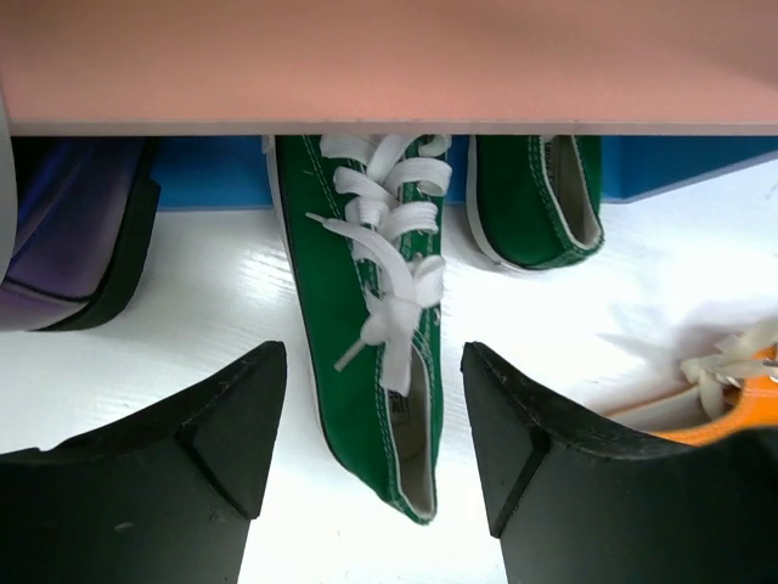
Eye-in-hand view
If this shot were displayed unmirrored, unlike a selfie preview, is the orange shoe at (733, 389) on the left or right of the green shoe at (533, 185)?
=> right
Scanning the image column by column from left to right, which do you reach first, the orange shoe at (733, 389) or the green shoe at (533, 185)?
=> the green shoe
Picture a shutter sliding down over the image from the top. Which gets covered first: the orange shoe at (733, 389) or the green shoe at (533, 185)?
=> the green shoe
